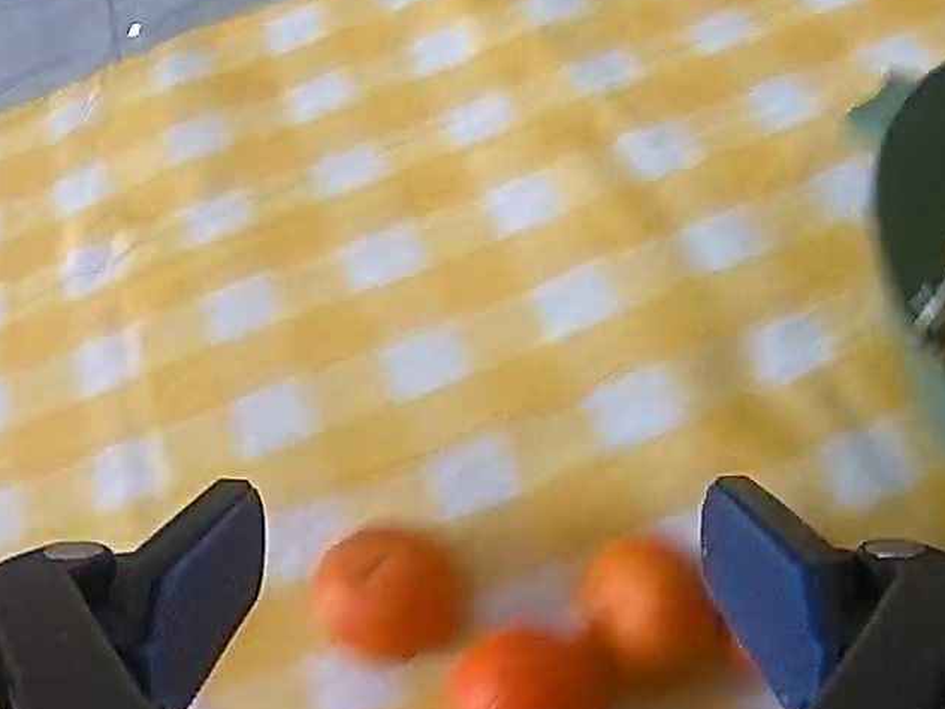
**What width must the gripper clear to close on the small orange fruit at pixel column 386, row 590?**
4.8 centimetres

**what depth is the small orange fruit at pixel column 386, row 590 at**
33.1 centimetres

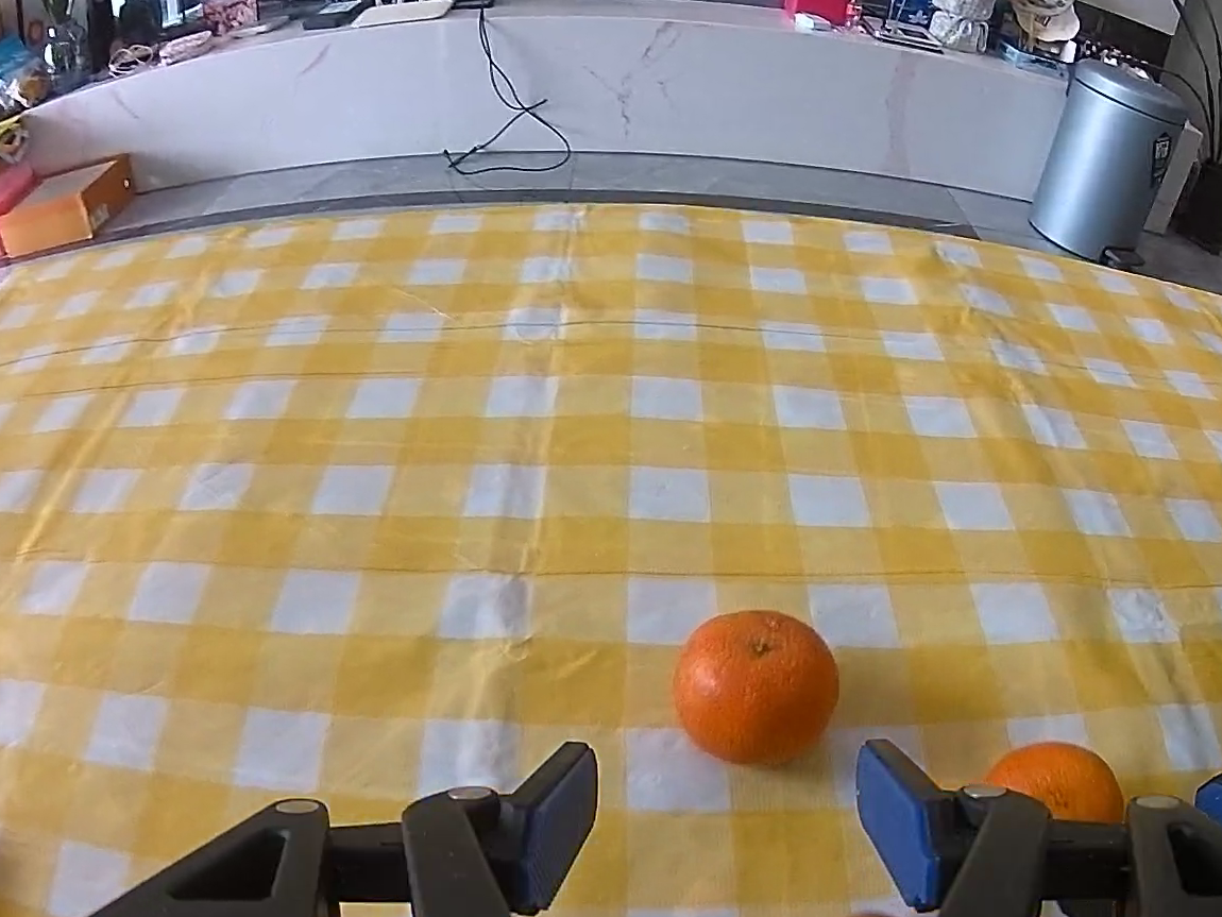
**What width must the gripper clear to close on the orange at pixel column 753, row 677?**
4.7 centimetres

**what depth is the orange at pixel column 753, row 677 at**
21.4 centimetres

